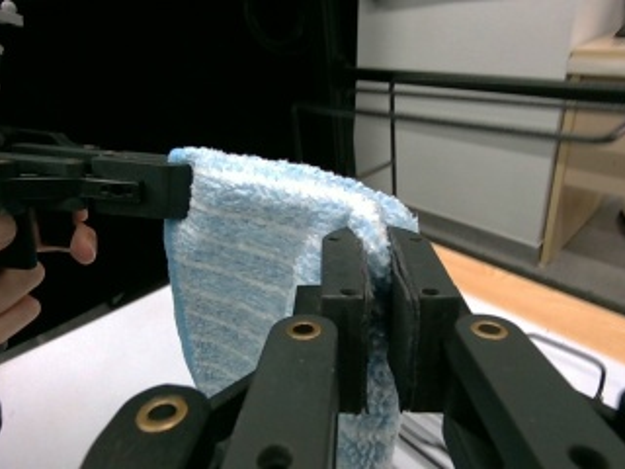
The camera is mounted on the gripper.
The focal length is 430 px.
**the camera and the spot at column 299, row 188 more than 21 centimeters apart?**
No.

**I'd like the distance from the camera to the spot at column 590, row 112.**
120.7 centimeters.

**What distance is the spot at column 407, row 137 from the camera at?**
170.9 centimeters.

